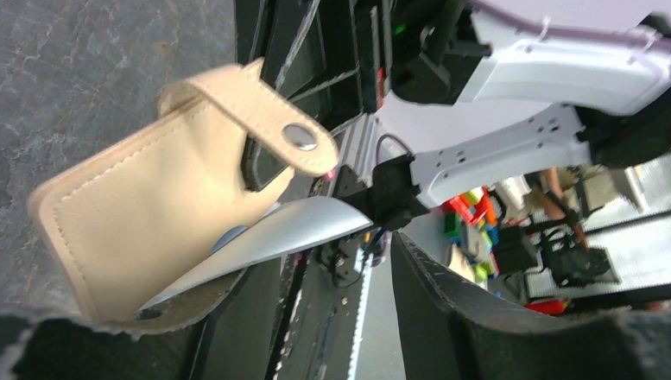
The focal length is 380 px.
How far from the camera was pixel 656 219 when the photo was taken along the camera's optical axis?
3407mm

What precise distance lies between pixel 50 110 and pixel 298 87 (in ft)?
0.94

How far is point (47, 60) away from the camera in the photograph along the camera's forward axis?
1.111 feet

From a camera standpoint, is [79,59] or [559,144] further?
[559,144]

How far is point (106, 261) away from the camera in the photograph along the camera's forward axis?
9.4 centimetres

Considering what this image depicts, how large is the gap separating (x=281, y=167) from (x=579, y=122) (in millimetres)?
374

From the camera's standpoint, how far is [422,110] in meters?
0.78

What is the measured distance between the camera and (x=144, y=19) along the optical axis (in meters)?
0.44

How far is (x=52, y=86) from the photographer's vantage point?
0.33 meters

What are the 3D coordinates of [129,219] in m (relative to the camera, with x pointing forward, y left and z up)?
(0.097, 0.053, -0.008)

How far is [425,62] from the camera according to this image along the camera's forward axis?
25.9cm

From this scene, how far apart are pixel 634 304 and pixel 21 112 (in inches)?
175.06

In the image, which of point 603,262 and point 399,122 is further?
point 603,262

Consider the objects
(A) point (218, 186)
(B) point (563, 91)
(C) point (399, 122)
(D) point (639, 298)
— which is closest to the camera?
(A) point (218, 186)

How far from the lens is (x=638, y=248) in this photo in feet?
11.31

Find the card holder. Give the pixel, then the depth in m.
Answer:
(149, 209), 0.102 m

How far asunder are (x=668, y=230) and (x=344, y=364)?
4.18 metres

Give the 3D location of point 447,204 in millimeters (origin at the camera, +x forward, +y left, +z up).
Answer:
(894, -269, -34)
